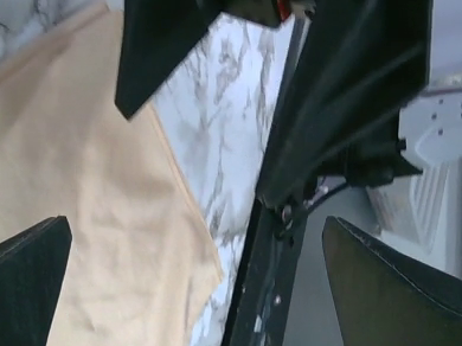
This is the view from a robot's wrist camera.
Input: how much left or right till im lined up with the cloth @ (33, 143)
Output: From here, 9.2 centimeters left.
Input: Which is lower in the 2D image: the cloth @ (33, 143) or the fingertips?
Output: In the 2D image, the fingertips appear lower than the cloth @ (33, 143).
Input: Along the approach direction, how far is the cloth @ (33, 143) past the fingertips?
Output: Around 9.2 centimeters forward.
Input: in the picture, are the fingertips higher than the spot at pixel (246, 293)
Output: Yes.
